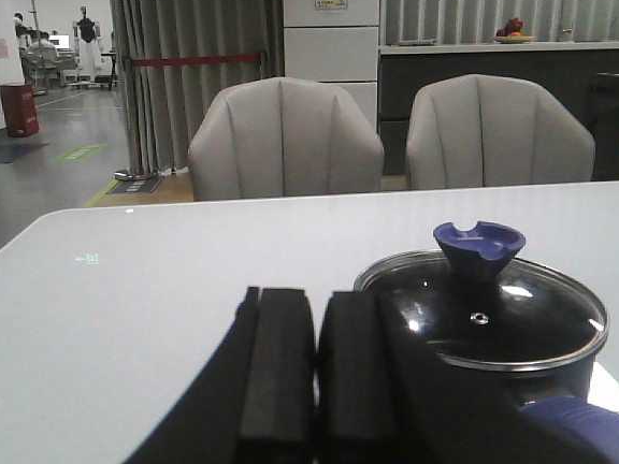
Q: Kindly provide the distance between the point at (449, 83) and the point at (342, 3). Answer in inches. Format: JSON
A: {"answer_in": 76.5}
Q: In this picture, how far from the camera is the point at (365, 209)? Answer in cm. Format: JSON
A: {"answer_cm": 85.9}
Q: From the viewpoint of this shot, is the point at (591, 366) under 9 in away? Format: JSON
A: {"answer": false}
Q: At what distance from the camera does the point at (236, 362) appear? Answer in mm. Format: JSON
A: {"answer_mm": 87}
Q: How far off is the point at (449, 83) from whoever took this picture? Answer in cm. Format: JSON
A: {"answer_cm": 140.3}
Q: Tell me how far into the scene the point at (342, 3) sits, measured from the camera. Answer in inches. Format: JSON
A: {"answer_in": 121.4}
